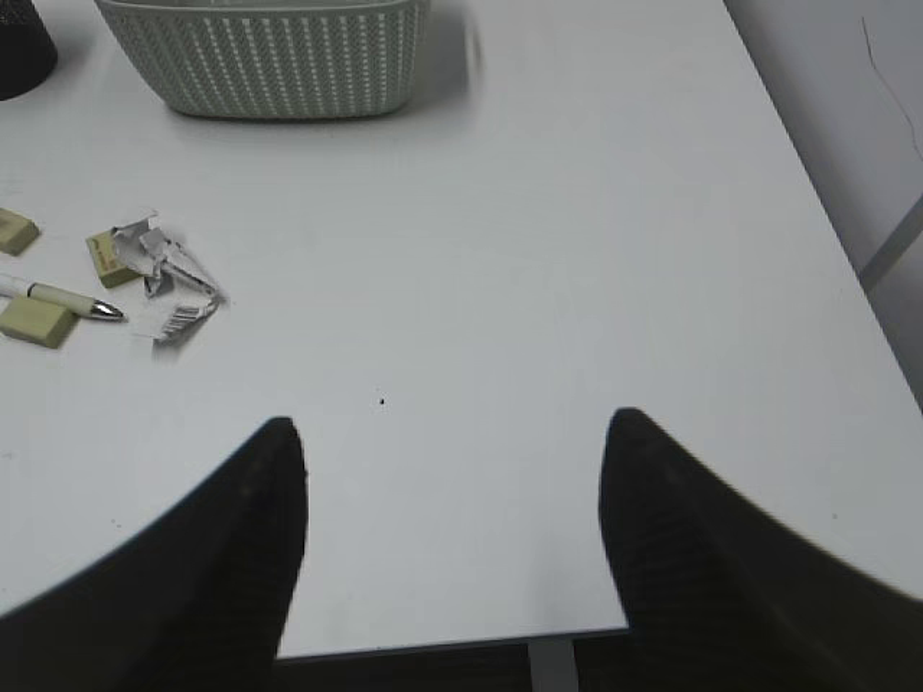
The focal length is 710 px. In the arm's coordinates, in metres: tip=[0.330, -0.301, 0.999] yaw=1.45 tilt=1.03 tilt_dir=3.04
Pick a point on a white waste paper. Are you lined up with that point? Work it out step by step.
White waste paper: pixel (142, 245)
Going straight down, the gripper lands at: (474, 678)
Offset right in the picture ~ -0.175 m
Offset up in the picture ~ 0.212 m
Picture right, in the arm's axes = (cos(yaw), sin(yaw)) = (cos(1.45), sin(1.45)) = (0.121, 0.993)
Picture up, in the arm's axes = (-sin(yaw), cos(yaw)) = (-0.993, 0.121)
Move = offset right * picture right + offset up * picture up = -0.175 * (0.121, 0.993) + 0.212 * (-0.993, 0.121) = (-0.232, -0.148) m
New position = tip + move = (0.330, -0.301) + (-0.232, -0.148) = (0.098, -0.449) m
Distance to move = sqrt((-0.232)**2 + (-0.148)**2) = 0.275 m
Lined up (within 0.02 m)? 0.275 >= 0.02, so no
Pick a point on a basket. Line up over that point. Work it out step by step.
Basket: pixel (219, 58)
Going straight down, the gripper lands at: (474, 678)
Offset right in the picture ~ -0.142 m
Offset up in the picture ~ 0.328 m
Picture right, in the arm's axes = (cos(yaw), sin(yaw)) = (cos(1.45), sin(1.45)) = (0.121, 0.993)
Picture up, in the arm's axes = (-sin(yaw), cos(yaw)) = (-0.993, 0.121)
Move = offset right * picture right + offset up * picture up = -0.142 * (0.121, 0.993) + 0.328 * (-0.993, 0.121) = (-0.343, -0.101) m
New position = tip + move = (0.330, -0.301) + (-0.343, -0.101) = (-0.013, -0.402) m
Distance to move = sqrt((-0.343)**2 + (-0.101)**2) = 0.358 m
Lined up before moving (within 0.02 m)? 0.358 >= 0.02, so no
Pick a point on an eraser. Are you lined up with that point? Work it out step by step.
Eraser: pixel (31, 320)
Going straight down, the gripper lands at: (474, 678)
Offset right in the picture ~ -0.231 m
Offset up in the picture ~ 0.173 m
Picture right, in the arm's axes = (cos(yaw), sin(yaw)) = (cos(1.45), sin(1.45)) = (0.121, 0.993)
Picture up, in the arm's axes = (-sin(yaw), cos(yaw)) = (-0.993, 0.121)
Move = offset right * picture right + offset up * picture up = -0.231 * (0.121, 0.993) + 0.173 * (-0.993, 0.121) = (-0.200, -0.208) m
New position = tip + move = (0.330, -0.301) + (-0.200, -0.208) = (0.130, -0.509) m
Distance to move = sqrt((-0.200)**2 + (-0.208)**2) = 0.289 m
Lined up (within 0.02 m)? 0.289 >= 0.02, so no
